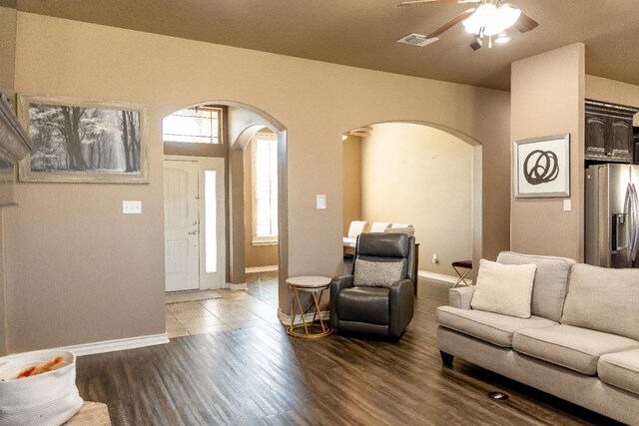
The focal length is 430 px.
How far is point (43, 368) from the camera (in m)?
1.173
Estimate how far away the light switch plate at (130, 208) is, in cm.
410.4
